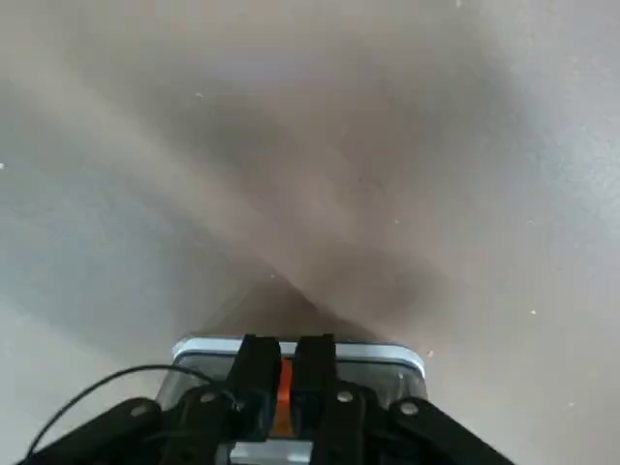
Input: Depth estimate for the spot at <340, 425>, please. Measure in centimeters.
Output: 8.8 cm
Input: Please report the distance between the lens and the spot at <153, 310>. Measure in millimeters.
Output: 185 mm
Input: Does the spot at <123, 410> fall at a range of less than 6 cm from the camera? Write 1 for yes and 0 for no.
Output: 0
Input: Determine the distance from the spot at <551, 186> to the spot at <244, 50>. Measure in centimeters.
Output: 11.1 cm
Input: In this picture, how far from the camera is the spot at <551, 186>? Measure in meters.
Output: 0.128 m
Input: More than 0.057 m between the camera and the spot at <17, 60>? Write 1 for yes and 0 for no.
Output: 1
